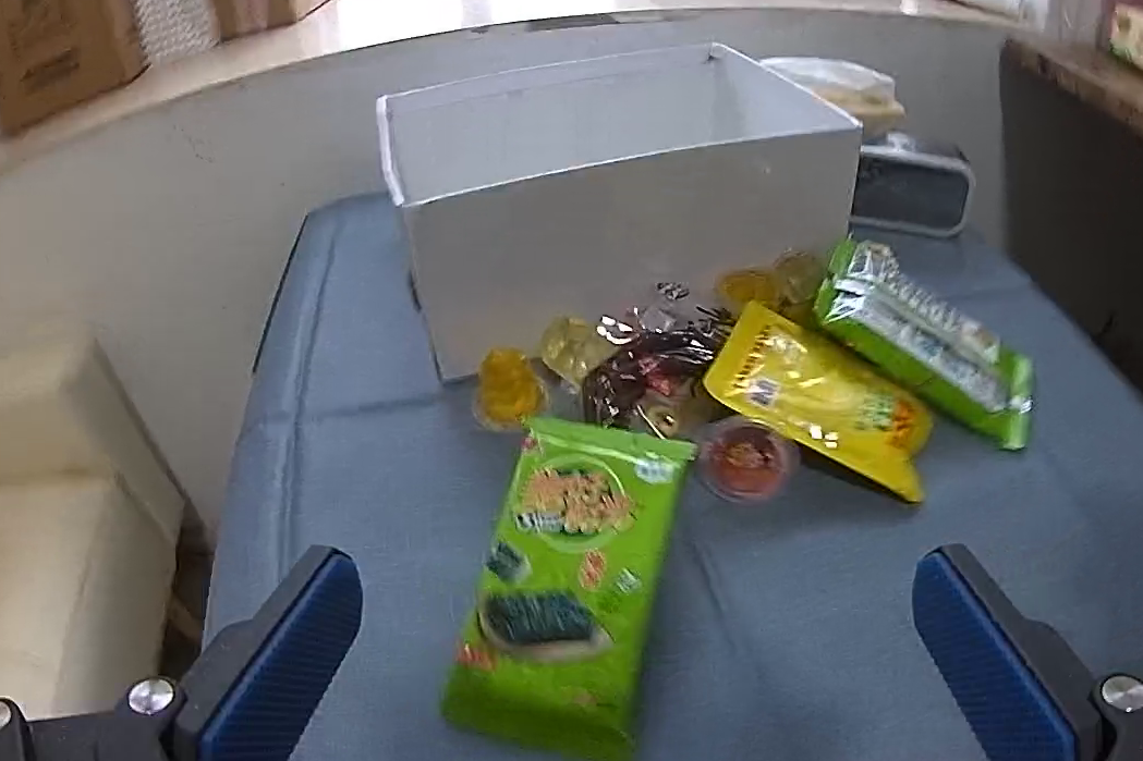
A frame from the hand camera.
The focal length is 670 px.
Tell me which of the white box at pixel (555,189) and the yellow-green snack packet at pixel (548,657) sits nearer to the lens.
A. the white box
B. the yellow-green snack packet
B
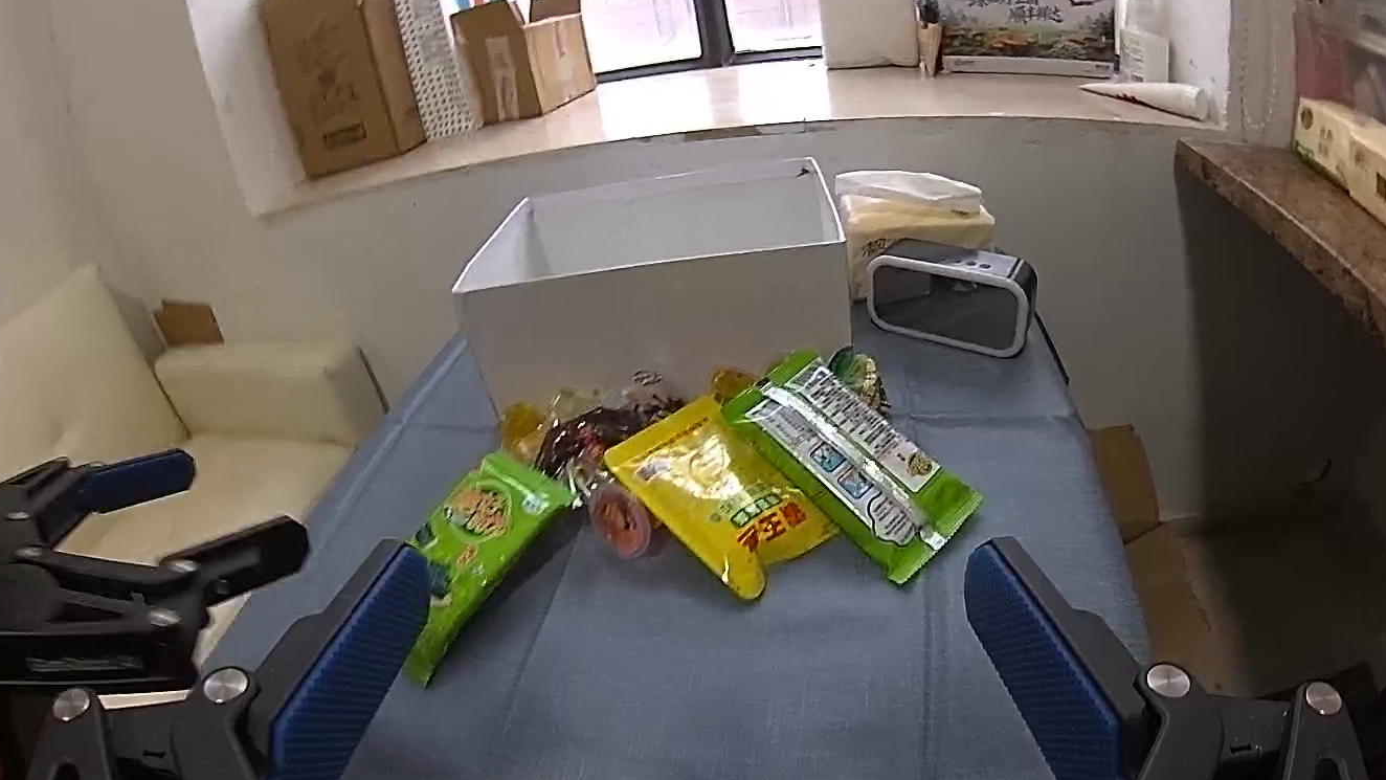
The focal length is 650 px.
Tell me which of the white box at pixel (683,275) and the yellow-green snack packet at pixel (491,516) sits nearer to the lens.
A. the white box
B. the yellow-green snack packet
B
